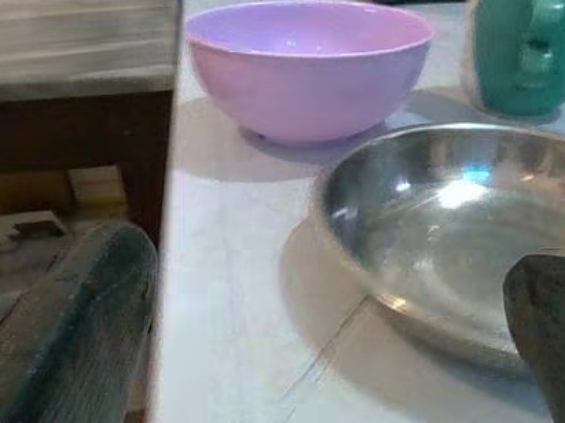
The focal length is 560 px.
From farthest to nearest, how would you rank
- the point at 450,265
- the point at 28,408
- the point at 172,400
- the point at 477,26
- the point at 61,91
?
1. the point at 61,91
2. the point at 477,26
3. the point at 450,265
4. the point at 172,400
5. the point at 28,408

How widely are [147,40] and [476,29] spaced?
1.018 feet

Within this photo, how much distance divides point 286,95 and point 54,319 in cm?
22.0

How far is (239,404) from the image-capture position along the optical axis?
0.170 metres

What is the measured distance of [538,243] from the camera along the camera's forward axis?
0.769 ft

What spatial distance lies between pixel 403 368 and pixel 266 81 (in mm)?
153

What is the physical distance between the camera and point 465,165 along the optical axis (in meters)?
0.265

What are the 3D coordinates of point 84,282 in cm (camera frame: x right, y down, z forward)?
(-2.6, 0.9, 7.3)

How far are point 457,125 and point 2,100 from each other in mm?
355

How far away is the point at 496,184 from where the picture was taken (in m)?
0.261

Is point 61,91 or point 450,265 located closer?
point 450,265

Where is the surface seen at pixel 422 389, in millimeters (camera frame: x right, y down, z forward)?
(44, 56, 174)

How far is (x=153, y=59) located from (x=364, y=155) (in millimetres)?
289

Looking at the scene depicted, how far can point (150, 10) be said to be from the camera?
2.088ft

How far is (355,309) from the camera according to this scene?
0.206 m

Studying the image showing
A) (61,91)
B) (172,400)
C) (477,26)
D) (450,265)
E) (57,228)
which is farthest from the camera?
(57,228)

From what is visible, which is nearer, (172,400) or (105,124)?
(172,400)

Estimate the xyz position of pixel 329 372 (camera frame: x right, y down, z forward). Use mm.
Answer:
(15, 52, 180)

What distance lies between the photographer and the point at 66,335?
6.5 cm

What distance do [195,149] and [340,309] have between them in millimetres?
159

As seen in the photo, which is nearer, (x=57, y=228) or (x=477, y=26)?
(x=477, y=26)

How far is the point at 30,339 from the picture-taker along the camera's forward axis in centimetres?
6.4

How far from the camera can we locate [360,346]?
190 mm
